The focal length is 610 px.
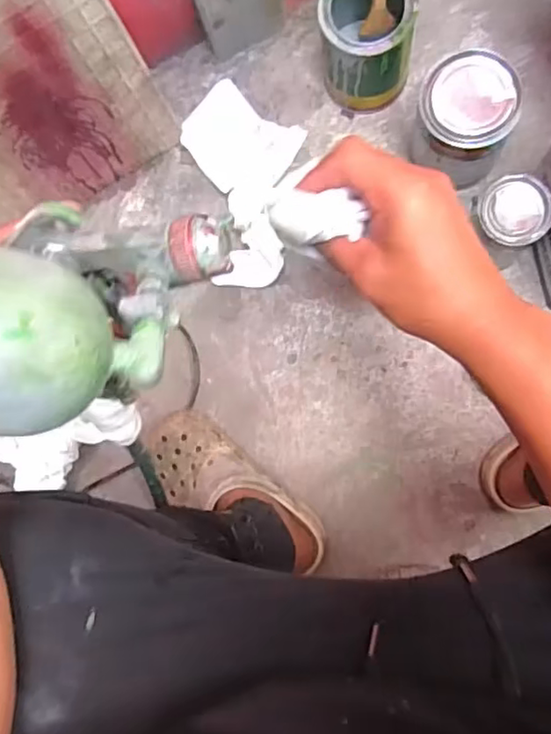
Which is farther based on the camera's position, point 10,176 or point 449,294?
point 10,176

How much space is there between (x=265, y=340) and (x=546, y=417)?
1.631 feet

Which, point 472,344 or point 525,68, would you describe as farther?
point 525,68

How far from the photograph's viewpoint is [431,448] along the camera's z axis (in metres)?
0.735

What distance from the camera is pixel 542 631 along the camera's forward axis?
36.3cm

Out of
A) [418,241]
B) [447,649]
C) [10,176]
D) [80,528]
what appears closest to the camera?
[418,241]

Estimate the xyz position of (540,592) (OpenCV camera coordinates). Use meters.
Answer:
(0.167, 0.142, 0.381)

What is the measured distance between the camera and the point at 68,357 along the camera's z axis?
0.221 metres

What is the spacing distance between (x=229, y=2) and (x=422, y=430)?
1.762ft

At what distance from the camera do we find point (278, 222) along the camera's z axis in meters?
0.341

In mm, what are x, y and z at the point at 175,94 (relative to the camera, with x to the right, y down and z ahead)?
(-130, -354, 798)

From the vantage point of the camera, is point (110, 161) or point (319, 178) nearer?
point (319, 178)

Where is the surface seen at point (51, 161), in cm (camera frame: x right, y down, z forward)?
(-26.7, -24.5, 73.1)

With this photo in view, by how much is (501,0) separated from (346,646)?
78.5cm

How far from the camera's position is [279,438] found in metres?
0.756

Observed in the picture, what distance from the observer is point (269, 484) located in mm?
697

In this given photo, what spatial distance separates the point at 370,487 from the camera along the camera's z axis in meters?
0.743

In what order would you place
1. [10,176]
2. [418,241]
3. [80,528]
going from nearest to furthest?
[418,241]
[80,528]
[10,176]

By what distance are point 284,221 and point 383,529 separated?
0.501m

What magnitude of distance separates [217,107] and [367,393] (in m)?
0.403

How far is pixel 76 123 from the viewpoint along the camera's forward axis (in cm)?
70.7

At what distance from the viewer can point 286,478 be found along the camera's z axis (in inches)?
29.54

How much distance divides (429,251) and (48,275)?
0.184m
